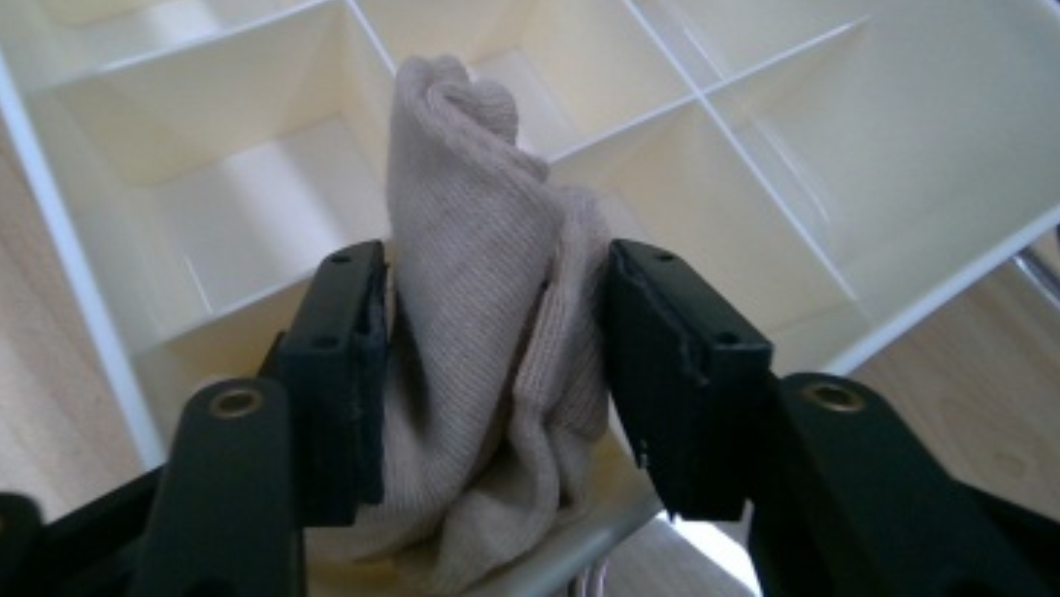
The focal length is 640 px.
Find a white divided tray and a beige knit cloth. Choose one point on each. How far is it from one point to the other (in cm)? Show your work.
White divided tray: pixel (778, 59), depth ≈ 15.6 cm
Beige knit cloth: pixel (493, 385), depth ≈ 8.4 cm
Gap in the image plane ≈ 10.0 cm
Depth gap = 15.6 − 8.4 = 7.2 cm
Distance = √(gap in the image plane² + depth gap²) = √(10.0² + 7.2²) = 12.3 cm
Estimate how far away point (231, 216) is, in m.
0.168
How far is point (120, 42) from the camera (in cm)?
18.3
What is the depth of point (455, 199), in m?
0.086
